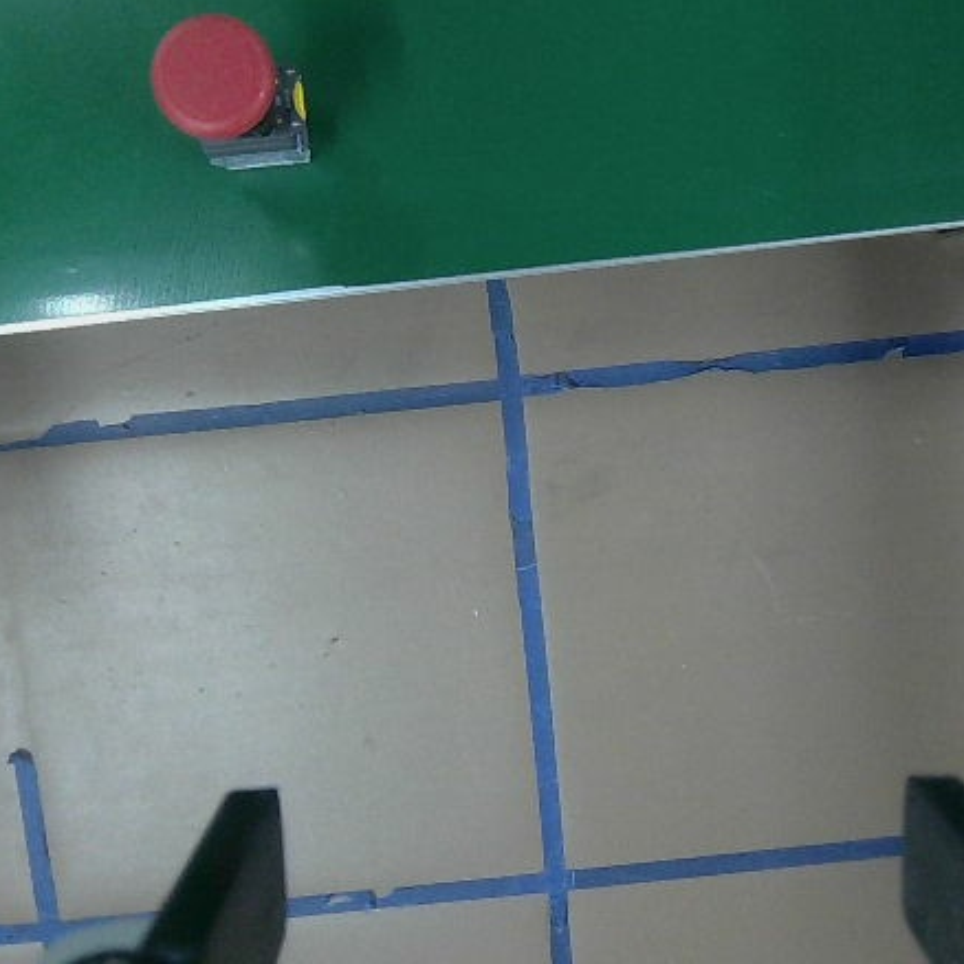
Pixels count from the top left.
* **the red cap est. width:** 3.9 centimeters
